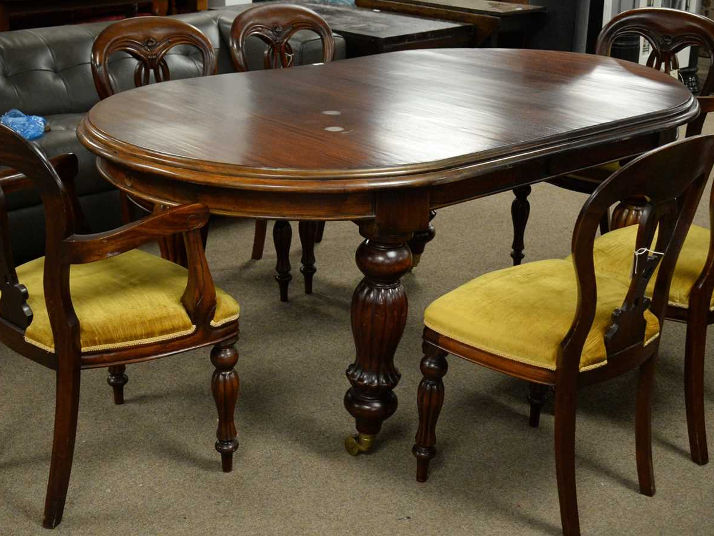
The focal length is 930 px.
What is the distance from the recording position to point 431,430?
2.05 m

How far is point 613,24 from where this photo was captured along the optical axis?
3.16 metres

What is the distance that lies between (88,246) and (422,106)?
3.17 ft

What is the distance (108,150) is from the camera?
1987mm

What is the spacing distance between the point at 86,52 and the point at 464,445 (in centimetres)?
243

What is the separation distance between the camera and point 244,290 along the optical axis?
10.2ft

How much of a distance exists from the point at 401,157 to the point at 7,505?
3.72ft

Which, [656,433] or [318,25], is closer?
[656,433]

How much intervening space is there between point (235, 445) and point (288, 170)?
68 cm

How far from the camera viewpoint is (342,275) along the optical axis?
3229mm

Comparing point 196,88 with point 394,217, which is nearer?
point 394,217

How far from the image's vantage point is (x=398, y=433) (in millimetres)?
2292

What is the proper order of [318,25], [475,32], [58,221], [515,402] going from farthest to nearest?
[475,32], [318,25], [515,402], [58,221]

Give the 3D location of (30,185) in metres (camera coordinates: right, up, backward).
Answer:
(-0.71, 0.18, -2.01)

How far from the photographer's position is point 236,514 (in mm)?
1987

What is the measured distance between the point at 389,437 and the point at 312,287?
94 centimetres

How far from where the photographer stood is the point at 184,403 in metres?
2.43

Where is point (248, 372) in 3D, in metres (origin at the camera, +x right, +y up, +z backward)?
(-0.30, -0.29, -2.59)

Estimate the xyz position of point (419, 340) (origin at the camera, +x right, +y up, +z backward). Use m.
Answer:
(0.19, -0.22, -2.79)

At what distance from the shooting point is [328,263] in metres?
3.34

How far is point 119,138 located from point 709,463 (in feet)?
5.07

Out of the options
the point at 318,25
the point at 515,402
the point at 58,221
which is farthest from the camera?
the point at 318,25

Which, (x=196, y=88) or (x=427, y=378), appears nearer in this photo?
(x=427, y=378)
